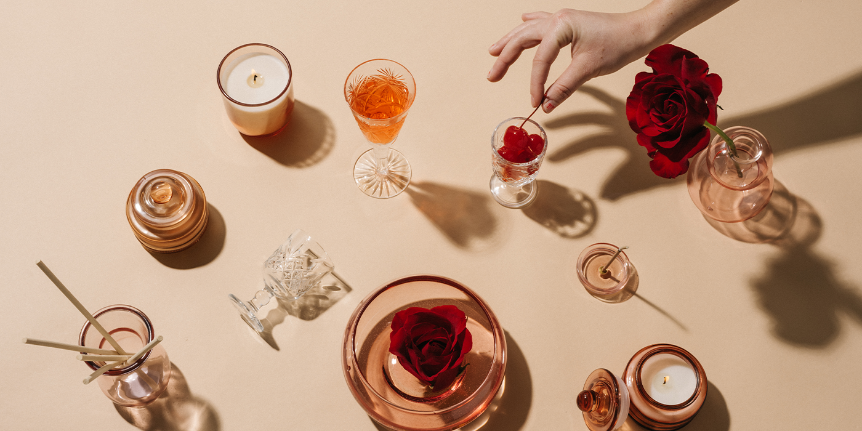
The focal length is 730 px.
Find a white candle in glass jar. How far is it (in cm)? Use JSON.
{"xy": [257, 88], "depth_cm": 72.1}
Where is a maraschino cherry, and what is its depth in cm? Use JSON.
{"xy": [521, 142], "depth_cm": 67.1}
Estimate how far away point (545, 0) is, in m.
0.805
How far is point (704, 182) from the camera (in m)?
0.715
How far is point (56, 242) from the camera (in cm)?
70.8
